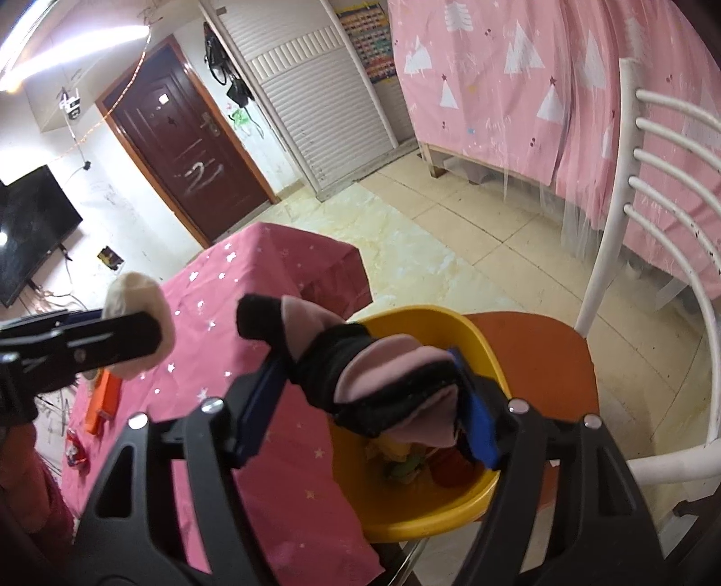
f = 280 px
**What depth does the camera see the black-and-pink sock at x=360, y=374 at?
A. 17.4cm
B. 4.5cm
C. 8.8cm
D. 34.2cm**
C.

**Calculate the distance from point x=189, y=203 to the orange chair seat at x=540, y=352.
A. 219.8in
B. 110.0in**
B.

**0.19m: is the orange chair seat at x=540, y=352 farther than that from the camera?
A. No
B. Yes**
B.

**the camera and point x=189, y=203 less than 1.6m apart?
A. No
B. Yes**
A.

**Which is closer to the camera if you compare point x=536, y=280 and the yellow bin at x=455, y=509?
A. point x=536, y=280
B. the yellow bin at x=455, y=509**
B.

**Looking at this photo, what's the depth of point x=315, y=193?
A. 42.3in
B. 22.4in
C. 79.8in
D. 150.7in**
C.

